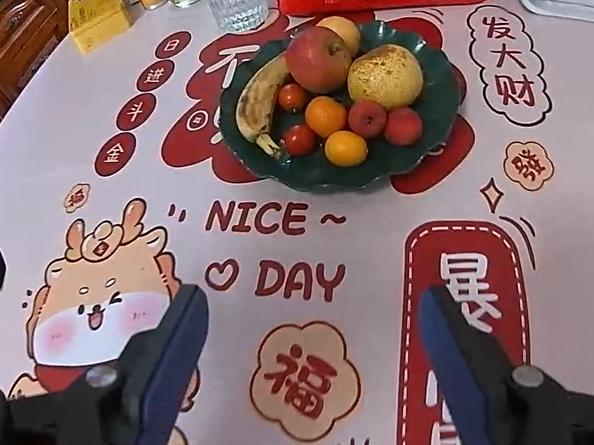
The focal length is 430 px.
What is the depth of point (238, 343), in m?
0.297
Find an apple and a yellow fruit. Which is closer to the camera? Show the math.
Apple: pixel (319, 57), depth ≈ 37.7 cm
Yellow fruit: pixel (343, 30), depth ≈ 42.1 cm
Compare the depths: 37.7 < 42.1
Answer: apple
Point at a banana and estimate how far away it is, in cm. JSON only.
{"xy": [260, 103], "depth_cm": 39.1}
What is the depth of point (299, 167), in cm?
36.7
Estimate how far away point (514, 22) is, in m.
0.461
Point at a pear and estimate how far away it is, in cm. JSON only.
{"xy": [385, 78], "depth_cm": 35.5}
